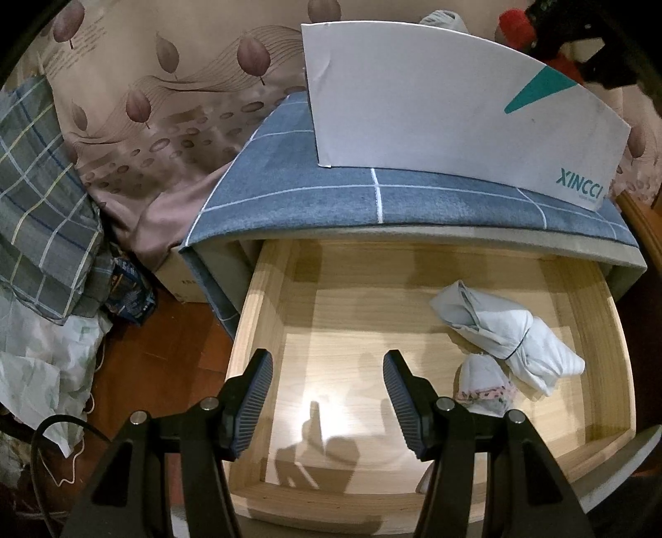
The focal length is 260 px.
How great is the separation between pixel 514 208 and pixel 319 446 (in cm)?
24.6

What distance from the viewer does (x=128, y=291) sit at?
1.884ft

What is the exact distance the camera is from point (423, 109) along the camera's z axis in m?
0.131

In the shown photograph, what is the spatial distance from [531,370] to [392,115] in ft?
0.807

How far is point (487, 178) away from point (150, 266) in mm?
684

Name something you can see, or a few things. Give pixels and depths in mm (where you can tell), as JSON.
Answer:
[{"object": "open wooden drawer", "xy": [265, 314], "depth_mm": 206}, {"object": "white box", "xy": [435, 111], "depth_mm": 130}, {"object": "plaid cloth", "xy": [37, 198]}]

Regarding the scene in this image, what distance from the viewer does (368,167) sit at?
0.585 feet

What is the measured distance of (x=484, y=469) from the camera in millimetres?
153

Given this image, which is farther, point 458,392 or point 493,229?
point 458,392

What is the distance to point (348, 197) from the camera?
146mm

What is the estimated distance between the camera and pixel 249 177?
185mm

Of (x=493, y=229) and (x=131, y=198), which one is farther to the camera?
(x=131, y=198)

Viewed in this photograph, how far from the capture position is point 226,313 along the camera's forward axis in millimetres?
246

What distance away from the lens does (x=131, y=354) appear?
59.9cm

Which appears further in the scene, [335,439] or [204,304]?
[204,304]

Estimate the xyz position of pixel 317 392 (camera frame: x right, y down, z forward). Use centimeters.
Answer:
(-0.9, 10.0, 22.2)

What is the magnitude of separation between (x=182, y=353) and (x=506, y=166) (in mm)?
751

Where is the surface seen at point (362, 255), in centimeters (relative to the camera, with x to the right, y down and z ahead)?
(4.3, -3.6, 30.9)
